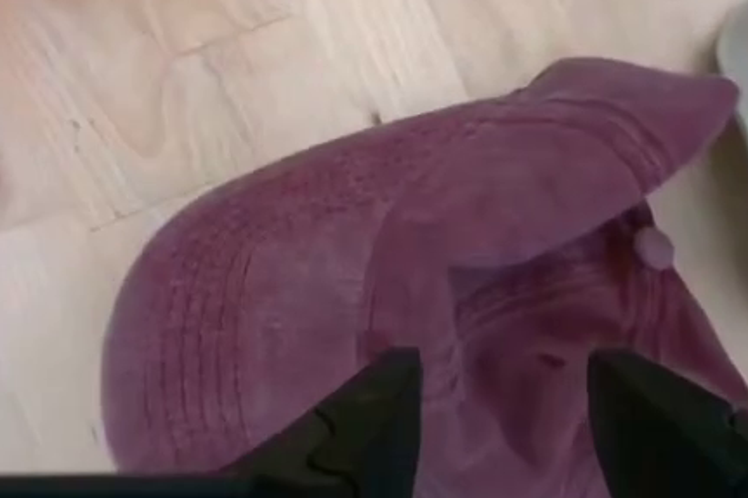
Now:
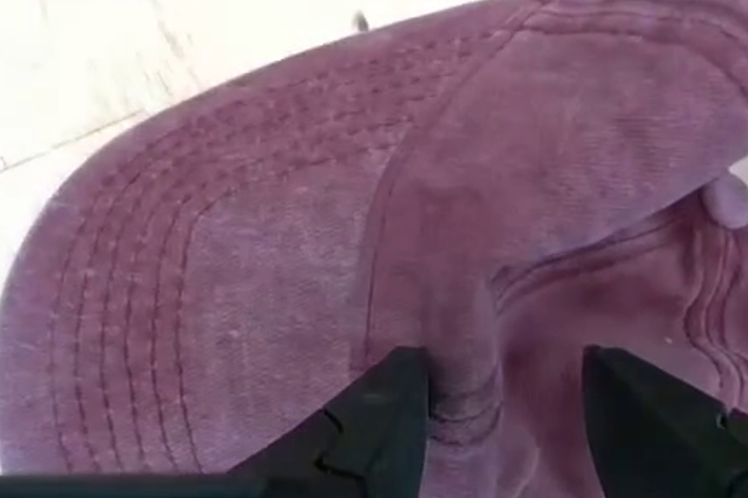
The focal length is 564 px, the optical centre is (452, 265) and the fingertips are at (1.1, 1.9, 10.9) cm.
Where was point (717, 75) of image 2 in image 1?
[606, 149]
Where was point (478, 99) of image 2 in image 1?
[452, 167]
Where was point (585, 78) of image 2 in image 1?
[522, 152]
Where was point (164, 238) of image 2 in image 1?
[231, 258]
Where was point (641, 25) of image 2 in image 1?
[557, 116]
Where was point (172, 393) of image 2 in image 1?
[229, 369]
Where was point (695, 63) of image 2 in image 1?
[590, 140]
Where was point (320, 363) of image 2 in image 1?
[336, 350]
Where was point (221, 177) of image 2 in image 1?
[274, 220]
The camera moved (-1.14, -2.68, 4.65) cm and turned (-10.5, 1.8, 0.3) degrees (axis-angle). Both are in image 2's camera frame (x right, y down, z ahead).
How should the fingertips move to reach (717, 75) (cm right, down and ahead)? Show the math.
Same point in image 1: (606, 149)
Lens distortion: small
Corrected for the turn = (606, 149) rotated by (10.5, -1.8, -0.3) degrees = (594, 36)
Parallax in x = 594 - 717 = -123 px
Pixels from centre = 594 - 452 = 142 px
Depth = (focal length * move right - pixels from centre * move ahead) / parallax = (564 * (-1.14) - 142 * 4.65) / (-123) = (-642.96 - 660.3) / (-123) = -1303.26 / (-123) = 10.6 cm
Right of the camera = (x - centre x) * depth / focal length = (717 - 452) * 10.6 / 564 = 5.0 cm
Down from the camera = (y - centre y) * depth / focal length = (75 - 265) * 10.6 / 564 = -3.6 cm
Offset = (right, down, depth) - fingertips = (5.0, -3.6, 10.6) - (1.1, 1.9, 10.9) = (3.9, -5.5, -0.3) cm
Between the fingers? no
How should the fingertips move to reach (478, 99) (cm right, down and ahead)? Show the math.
Same point in image 1: (452, 167)
Lens distortion: small
Corrected for the turn = (452, 167) rotated by (10.5, -1.8, -0.3) degrees = (433, 56)
Parallax in x = 433 - 478 = -45 px
Pixels from centre = 433 - 452 = -19 px
Depth = (focal length * move right - pixels from centre * move ahead) / parallax = (564 * (-1.14) - (-19) * 4.65) / (-45) = (-642.96 - (-88.35)) / (-45) = -554.61 / (-45) = 12.3 cm
Right of the camera = (x - centre x) * depth / focal length = (478 - 452) * 12.3 / 564 = 0.6 cm
Down from the camera = (y - centre y) * depth / focal length = (99 - 265) * 12.3 / 564 = -3.6 cm
Offset = (right, down, depth) - fingertips = (0.6, -3.6, 12.3) - (1.1, 1.9, 10.9) = (-0.5, -5.5, 1.4) cm
Between the fingers? no
